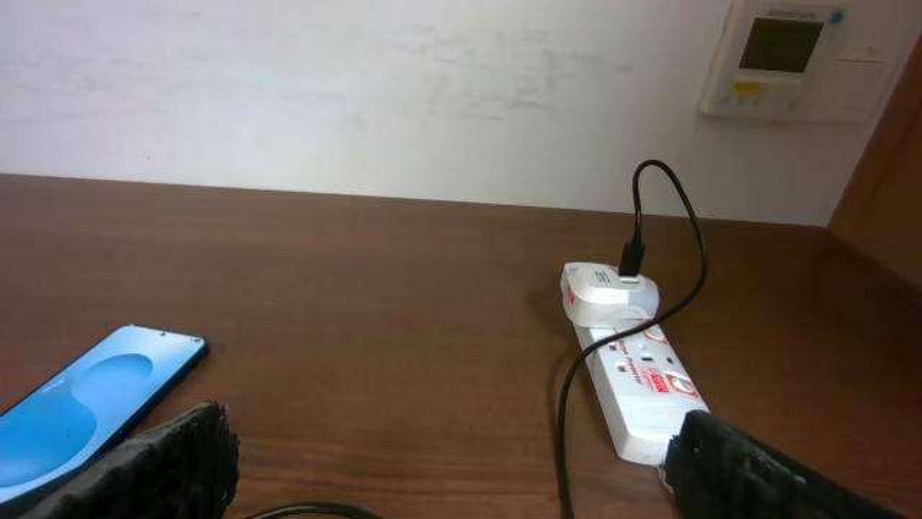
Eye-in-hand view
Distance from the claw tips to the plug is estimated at 29 cm.
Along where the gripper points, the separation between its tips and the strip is 17 cm.
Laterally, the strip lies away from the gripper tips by 12 cm to the right.
